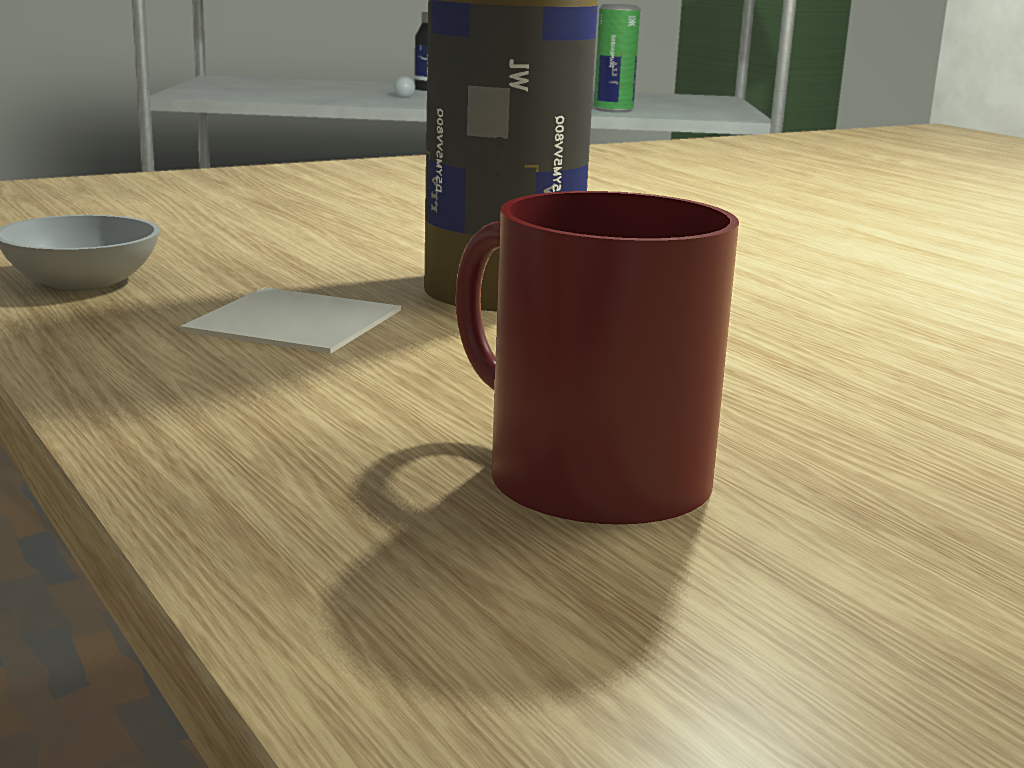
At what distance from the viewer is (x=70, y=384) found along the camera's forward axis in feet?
1.76

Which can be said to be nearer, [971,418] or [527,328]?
[527,328]

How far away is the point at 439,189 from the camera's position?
661 mm

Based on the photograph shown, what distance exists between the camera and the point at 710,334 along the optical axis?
16.48 inches

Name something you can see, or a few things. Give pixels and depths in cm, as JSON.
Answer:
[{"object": "bowl", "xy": [78, 261], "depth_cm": 64.7}, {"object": "tile", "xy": [293, 319], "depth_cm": 62.9}]

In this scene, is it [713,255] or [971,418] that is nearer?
[713,255]

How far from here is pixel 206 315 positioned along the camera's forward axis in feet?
2.06

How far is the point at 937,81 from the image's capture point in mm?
1483

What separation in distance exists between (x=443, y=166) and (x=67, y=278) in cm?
20.4

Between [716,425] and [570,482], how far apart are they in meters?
0.06

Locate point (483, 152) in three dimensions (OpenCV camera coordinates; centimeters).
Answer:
(-1.4, -11.7, 63.9)

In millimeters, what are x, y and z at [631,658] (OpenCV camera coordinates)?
(33, 76, 347)

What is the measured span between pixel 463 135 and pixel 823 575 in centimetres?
33.1

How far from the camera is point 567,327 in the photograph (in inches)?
16.05

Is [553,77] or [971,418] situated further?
[553,77]

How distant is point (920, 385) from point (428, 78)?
11.51 inches

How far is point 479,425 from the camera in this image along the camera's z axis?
509mm

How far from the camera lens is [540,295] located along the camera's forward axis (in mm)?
410
